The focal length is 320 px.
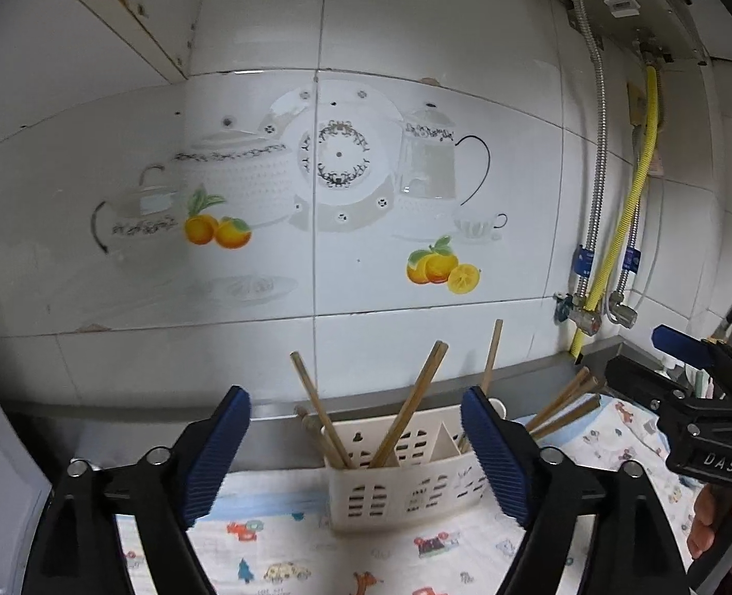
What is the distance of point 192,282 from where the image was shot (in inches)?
10.98

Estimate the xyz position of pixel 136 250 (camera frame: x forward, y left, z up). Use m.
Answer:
(0.250, 0.224, 0.048)

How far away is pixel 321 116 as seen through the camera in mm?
260

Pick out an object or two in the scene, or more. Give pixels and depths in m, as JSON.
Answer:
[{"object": "utensil holder", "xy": [404, 475], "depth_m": 0.247}, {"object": "white printed cloth", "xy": [326, 576], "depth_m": 0.237}]

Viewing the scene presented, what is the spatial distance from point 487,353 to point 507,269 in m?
0.123

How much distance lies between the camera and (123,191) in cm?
22.5

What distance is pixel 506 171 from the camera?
13.14 inches

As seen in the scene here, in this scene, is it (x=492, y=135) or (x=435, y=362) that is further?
(x=492, y=135)

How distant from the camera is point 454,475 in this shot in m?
0.267

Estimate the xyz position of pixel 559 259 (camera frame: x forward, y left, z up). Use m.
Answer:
(0.407, -0.287, 0.058)

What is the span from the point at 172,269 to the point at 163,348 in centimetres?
9.2

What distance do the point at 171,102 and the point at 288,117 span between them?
11.6 centimetres

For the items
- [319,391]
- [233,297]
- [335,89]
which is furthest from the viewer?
[319,391]

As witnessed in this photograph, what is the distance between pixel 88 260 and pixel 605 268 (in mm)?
704

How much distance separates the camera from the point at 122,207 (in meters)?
0.230

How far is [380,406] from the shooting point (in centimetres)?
36.8

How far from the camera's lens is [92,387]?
274 millimetres

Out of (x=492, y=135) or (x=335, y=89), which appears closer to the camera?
(x=335, y=89)
